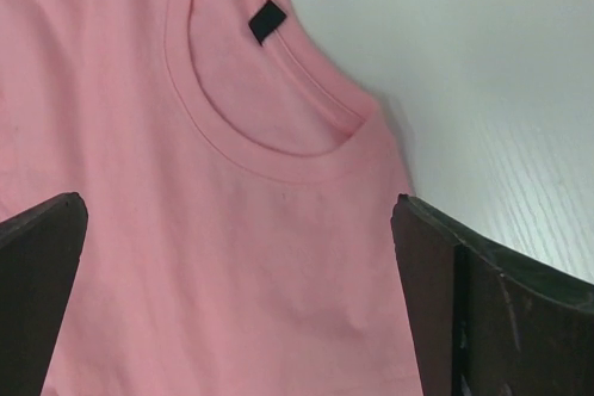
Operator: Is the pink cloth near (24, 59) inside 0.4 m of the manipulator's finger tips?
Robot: yep
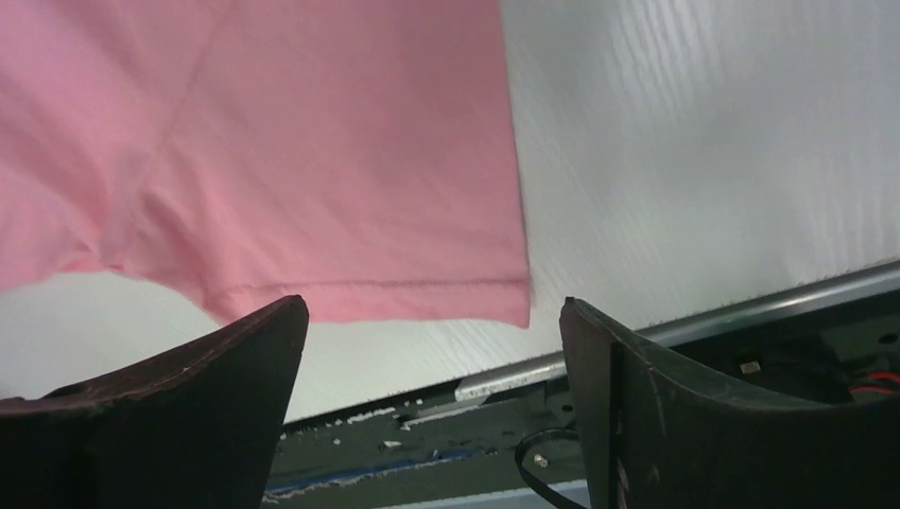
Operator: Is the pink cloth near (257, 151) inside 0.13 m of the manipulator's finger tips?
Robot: yep
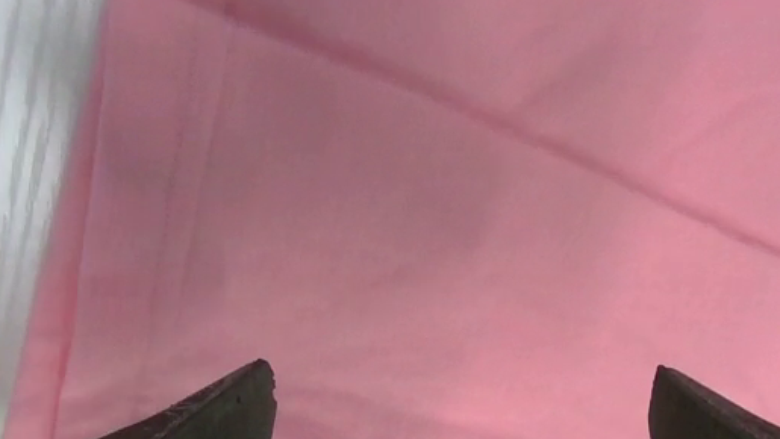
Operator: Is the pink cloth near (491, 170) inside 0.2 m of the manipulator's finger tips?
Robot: yep
